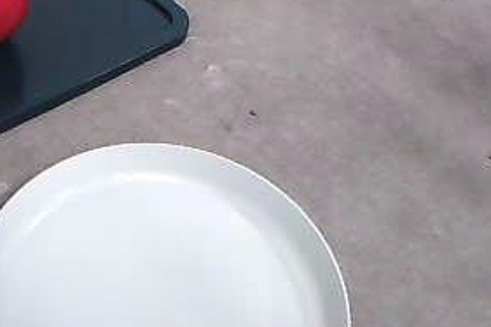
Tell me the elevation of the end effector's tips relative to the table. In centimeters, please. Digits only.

25.3

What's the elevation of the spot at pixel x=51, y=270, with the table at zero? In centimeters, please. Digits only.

0.0

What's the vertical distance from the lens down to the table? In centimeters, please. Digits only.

35.4

